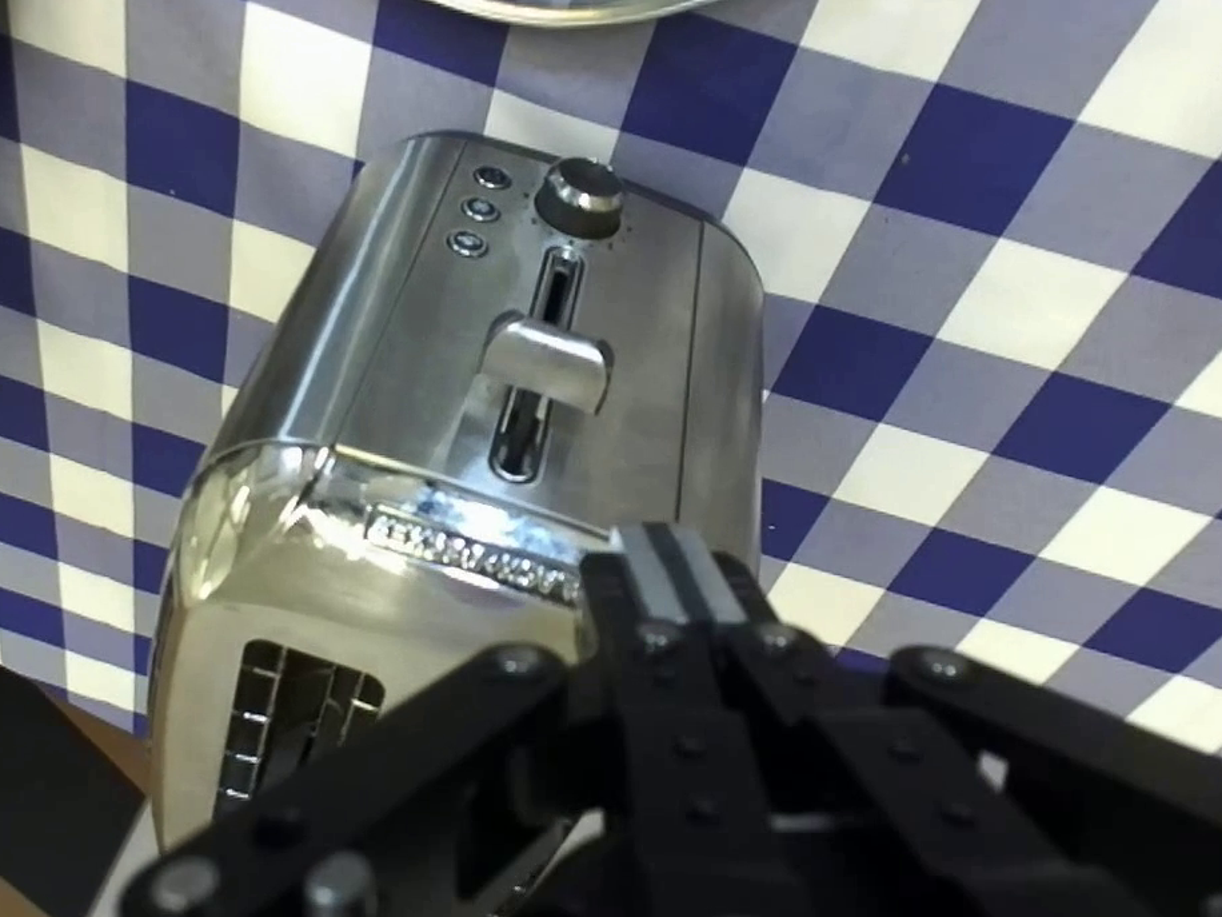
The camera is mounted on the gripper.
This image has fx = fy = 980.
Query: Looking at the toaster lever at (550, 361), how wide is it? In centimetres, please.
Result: 1.5 cm.
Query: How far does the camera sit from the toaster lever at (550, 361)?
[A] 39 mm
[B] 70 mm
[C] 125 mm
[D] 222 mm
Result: D
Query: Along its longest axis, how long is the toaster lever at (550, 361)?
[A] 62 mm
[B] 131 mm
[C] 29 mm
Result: C
